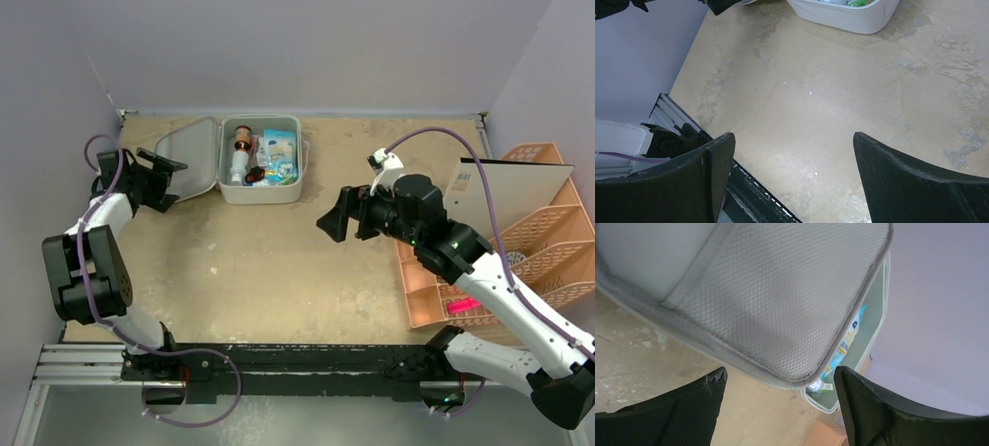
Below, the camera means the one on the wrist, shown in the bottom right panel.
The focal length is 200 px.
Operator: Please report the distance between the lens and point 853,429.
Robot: 5 inches
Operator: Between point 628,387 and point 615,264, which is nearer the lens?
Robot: Point 615,264
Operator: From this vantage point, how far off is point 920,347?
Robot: 26 inches
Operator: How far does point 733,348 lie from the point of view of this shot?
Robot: 7 inches
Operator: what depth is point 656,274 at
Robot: 5 inches
